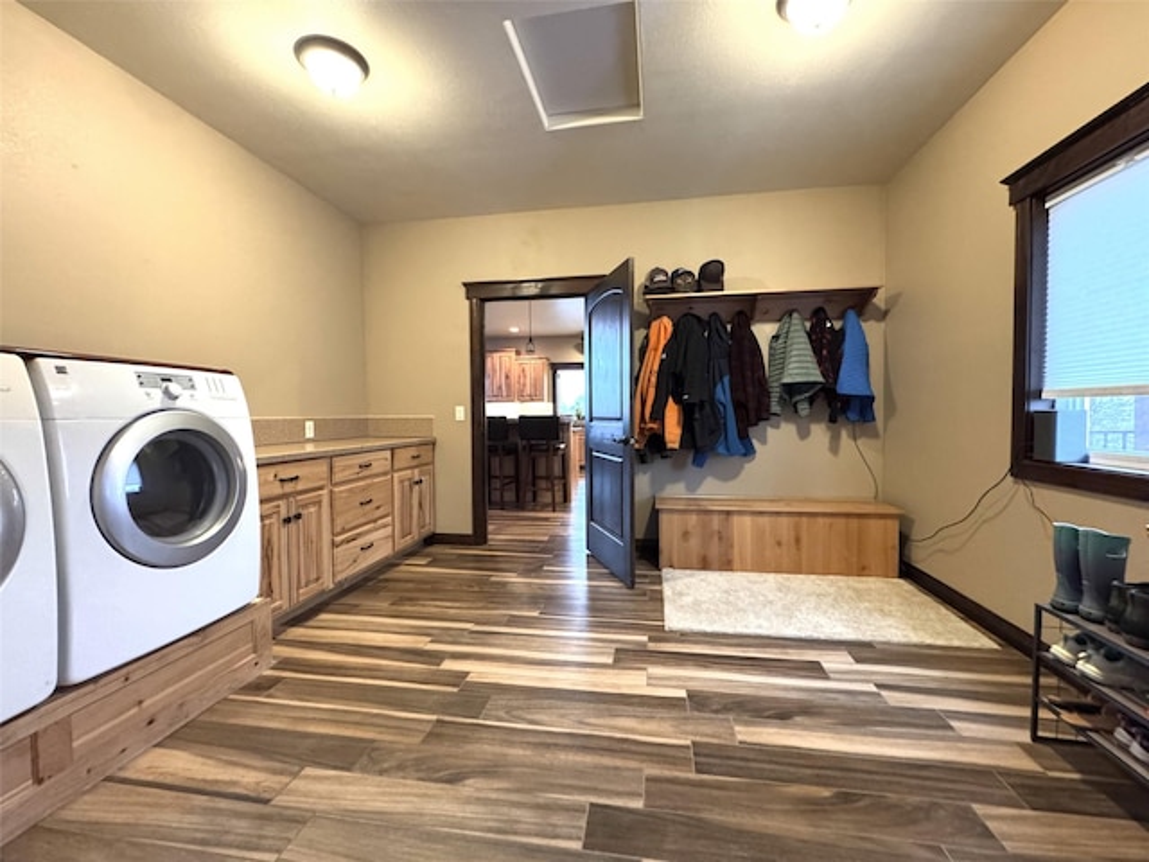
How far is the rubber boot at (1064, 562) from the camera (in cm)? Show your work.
Edge pixels: (1067, 523), (1065, 612)
Physical size ~ 25.7 cm
Apparent size = sqrt((1067 - 1065)**2 + (612 - 523)**2) = 89 px
Focal length ~ 450 px
Depth = focal length * physical size / apparent size = 450 * 25.7 / 89 = 129.9 cm
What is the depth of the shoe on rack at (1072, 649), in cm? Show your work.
Edge pixels: (1082, 633), (1059, 661)
Physical size ~ 10.4 cm
Apparent size = sqrt((1082 - 1059)**2 + (661 - 633)**2) = 36 px
Depth = focal length * physical size / apparent size = 450 * 10.4 / 36 = 130.0 cm
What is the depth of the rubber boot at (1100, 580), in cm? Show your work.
Edge pixels: (1104, 531), (1092, 621)
Physical size ~ 24.3 cm
Apparent size = sqrt((1104 - 1092)**2 + (621 - 531)**2) = 91 px
Depth = focal length * physical size / apparent size = 450 * 24.3 / 91 = 120.2 cm
